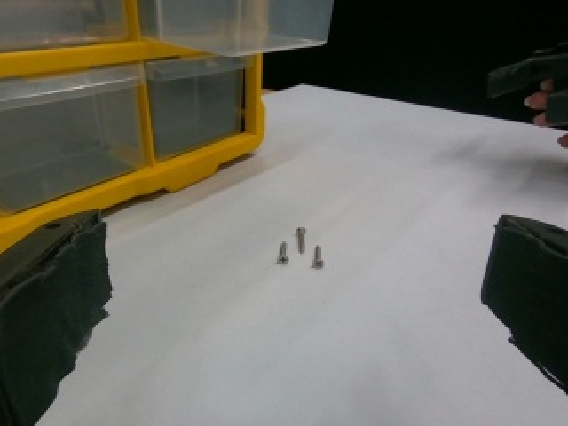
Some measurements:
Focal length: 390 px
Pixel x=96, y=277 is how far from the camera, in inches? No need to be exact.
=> Approx. 3in.
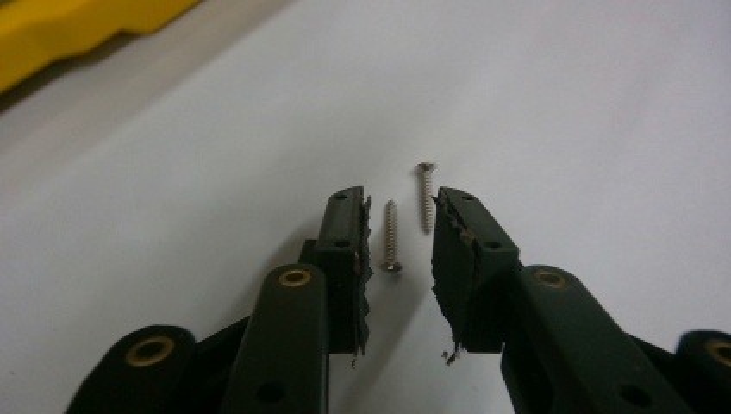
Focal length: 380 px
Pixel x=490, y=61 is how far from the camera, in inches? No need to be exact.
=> Approx. 6in.
